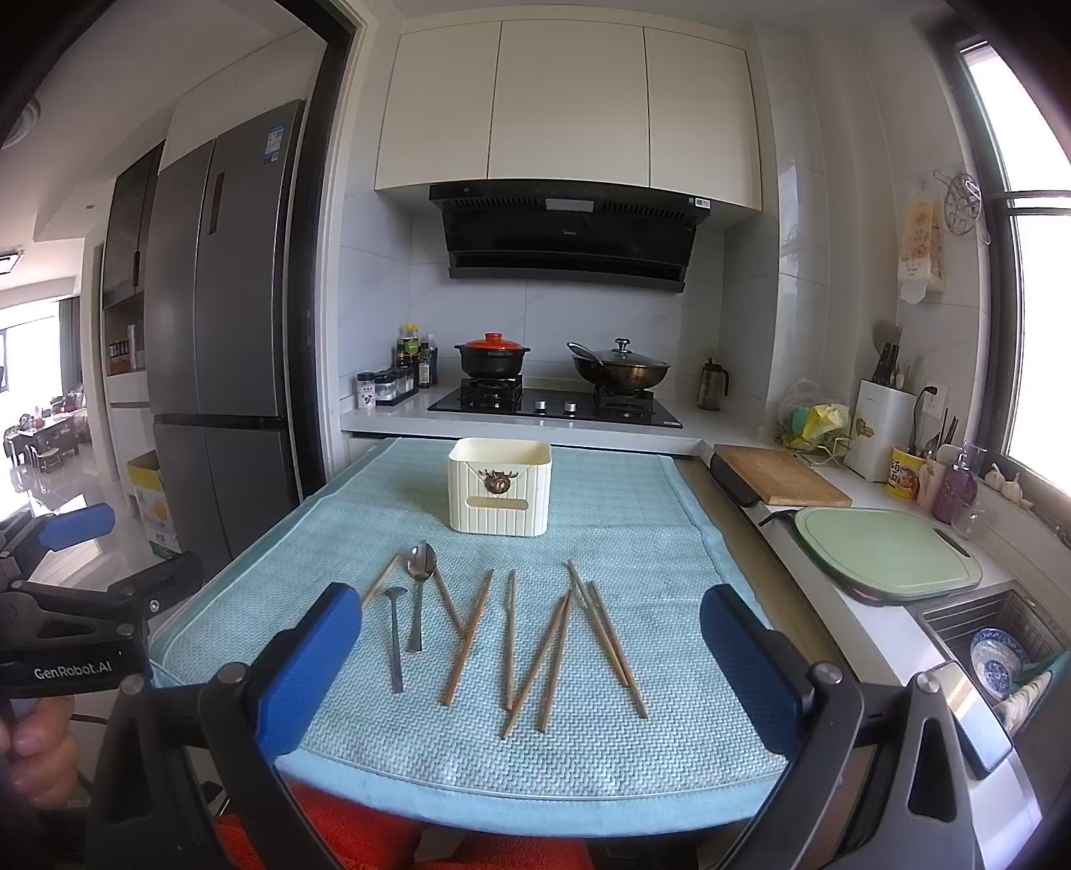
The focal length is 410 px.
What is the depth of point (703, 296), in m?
1.439
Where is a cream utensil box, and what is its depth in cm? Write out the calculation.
Position in the image: (500, 481)
Opposite edges: (448, 484), (549, 489)
Apparent span = sqrt((549 - 448)**2 + (489 - 484)**2) = 101 px
True span ~ 15.8 cm
Depth = focal length * true span / apparent span = 410 * 15.8 / 101 = 64.1 cm
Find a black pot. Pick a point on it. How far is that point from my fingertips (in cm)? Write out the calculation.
Where the fingertips would meet: at (532, 576), depth ~ 12.9 cm
Black pot: at (488, 357), depth ~ 127.1 cm
Forward = object depth - fingertip depth = 127.1 - 12.9 = 114.2 cm
Right of the fingertips ~ -12.8 cm
Down from the fingertips ~ -37.1 cm
Distance = sqrt(forward**2 + right**2 + down**2) = sqrt(114.2**2 + (-12.8)**2 + (-37.1)**2) = 120.8 cm
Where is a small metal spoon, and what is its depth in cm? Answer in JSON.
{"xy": [392, 593], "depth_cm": 48.8}
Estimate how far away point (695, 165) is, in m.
0.955
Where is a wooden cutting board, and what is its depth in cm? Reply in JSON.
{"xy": [782, 478], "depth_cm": 72.5}
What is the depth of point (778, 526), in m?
0.581
